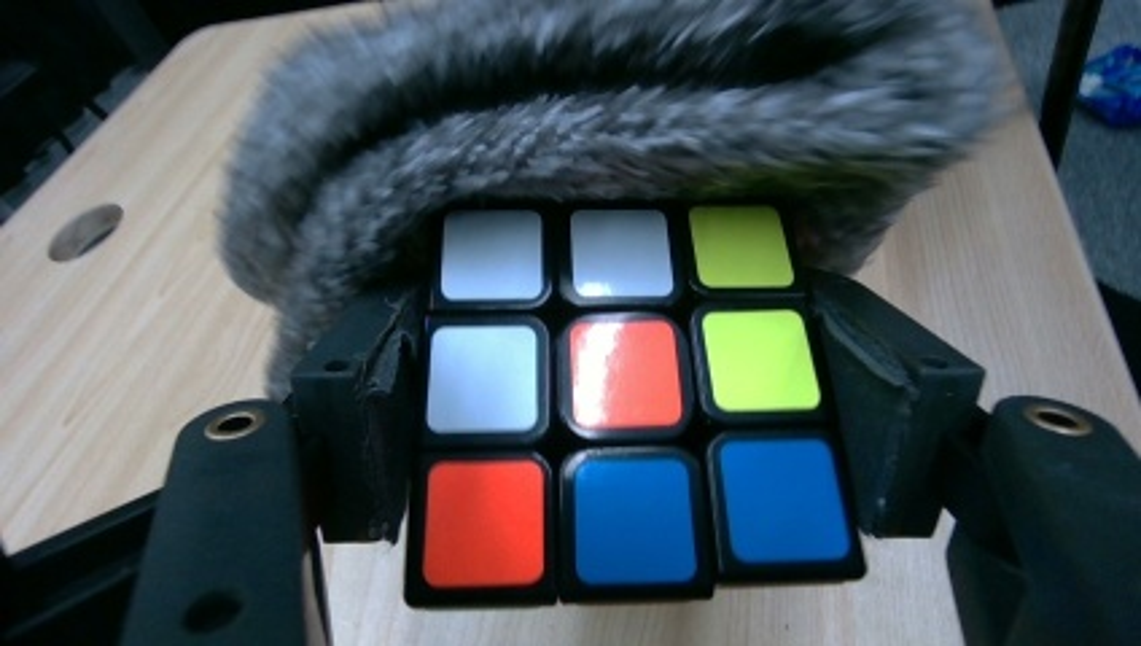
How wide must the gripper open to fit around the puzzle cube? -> Roughly 0.057m
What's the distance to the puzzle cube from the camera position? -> Roughly 0.083m
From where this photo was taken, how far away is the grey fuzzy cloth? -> Roughly 0.097m
